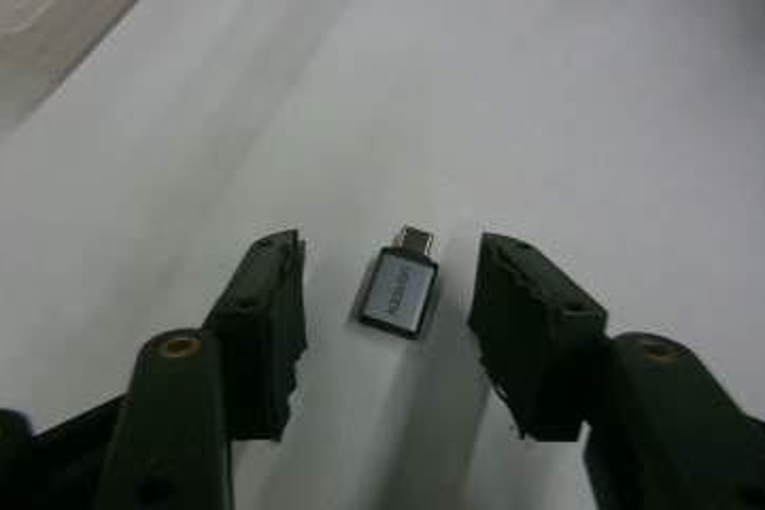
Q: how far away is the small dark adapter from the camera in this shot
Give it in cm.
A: I'd estimate 10.4 centimeters.
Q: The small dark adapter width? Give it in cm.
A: Approximately 1.3 centimeters.
